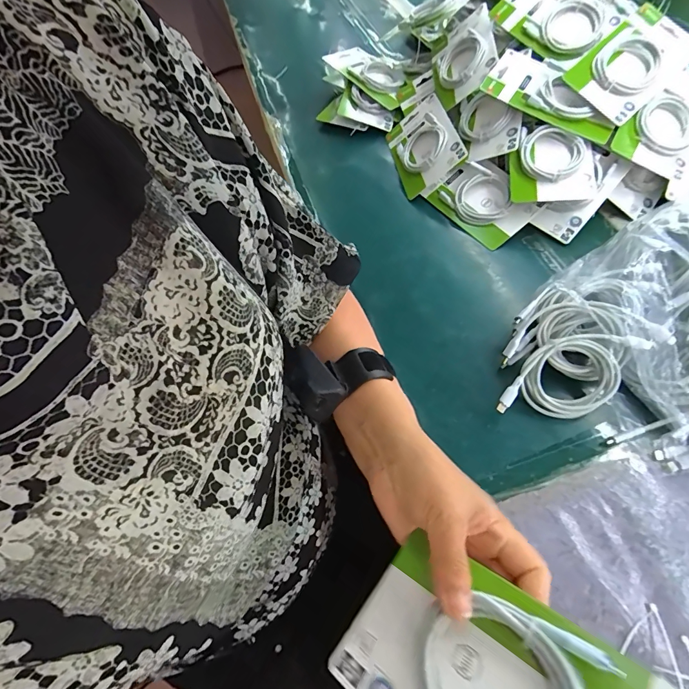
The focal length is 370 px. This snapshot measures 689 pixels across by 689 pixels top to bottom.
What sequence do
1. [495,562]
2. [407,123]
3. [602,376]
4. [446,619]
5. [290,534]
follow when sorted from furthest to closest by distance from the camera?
1. [407,123]
2. [602,376]
3. [290,534]
4. [495,562]
5. [446,619]

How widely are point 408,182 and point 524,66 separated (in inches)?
8.69

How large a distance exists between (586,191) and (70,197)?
56.7 cm

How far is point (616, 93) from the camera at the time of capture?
0.487 metres

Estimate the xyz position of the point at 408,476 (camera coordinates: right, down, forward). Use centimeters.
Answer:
(4.3, 8.9, 25.2)

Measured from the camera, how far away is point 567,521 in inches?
13.15

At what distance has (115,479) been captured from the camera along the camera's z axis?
0.601 ft

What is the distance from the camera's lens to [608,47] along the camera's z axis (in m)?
0.509

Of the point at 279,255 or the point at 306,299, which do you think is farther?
the point at 306,299

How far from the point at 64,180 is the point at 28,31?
0.187ft

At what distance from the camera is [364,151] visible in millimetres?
645

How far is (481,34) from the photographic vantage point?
57.5cm

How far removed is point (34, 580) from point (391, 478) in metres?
0.193

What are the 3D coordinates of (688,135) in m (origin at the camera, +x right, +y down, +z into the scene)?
(0.451, -0.274, 0.489)

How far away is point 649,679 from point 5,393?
31.2 centimetres

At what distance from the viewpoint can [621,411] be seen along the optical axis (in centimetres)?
38.4

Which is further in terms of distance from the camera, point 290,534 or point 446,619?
point 290,534

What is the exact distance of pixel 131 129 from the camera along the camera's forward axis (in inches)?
7.06

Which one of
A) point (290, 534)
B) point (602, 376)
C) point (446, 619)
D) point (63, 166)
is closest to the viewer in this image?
point (63, 166)

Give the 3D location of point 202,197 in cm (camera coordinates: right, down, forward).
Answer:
(-8.1, -8.4, 21.3)

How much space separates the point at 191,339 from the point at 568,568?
35.2 centimetres

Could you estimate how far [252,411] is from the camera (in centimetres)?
22.9

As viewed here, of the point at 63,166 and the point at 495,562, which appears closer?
the point at 63,166
